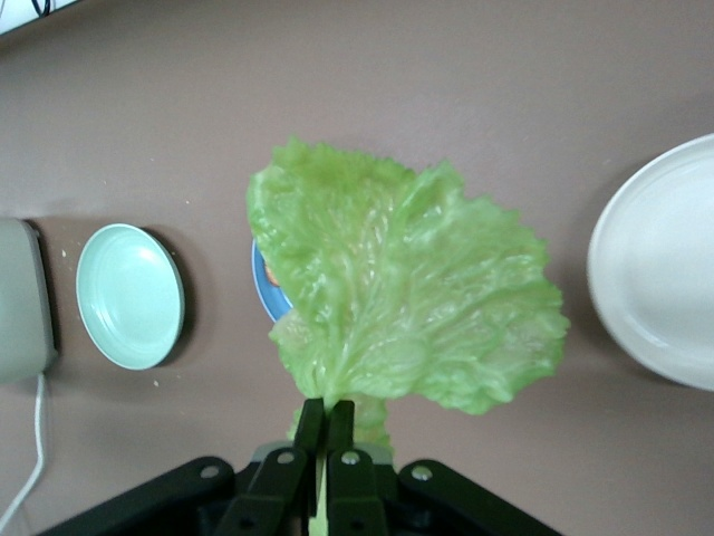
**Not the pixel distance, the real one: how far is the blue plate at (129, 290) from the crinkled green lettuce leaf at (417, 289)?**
Approx. 56.4 centimetres

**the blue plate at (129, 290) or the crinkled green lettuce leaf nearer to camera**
The crinkled green lettuce leaf

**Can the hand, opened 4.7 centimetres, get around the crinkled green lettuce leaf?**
Nope

